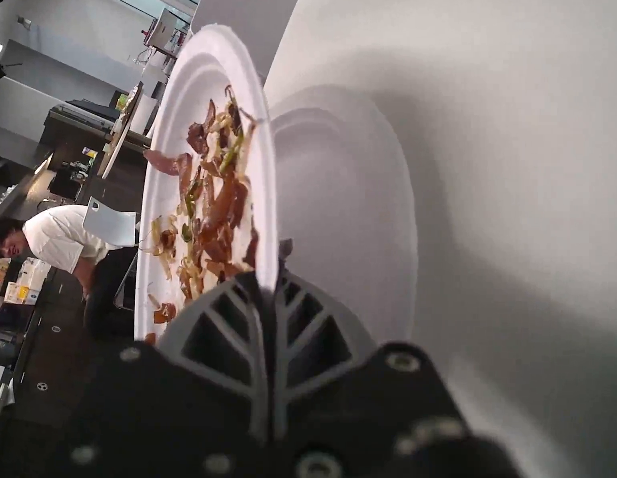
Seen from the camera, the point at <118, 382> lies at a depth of 0.069 m.
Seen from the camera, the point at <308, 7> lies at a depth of 0.334 m.
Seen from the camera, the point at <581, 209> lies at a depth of 0.106 m.
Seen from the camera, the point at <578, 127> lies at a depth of 0.112 m.
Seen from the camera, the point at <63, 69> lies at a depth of 4.708 m.
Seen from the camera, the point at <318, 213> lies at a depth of 0.213 m.
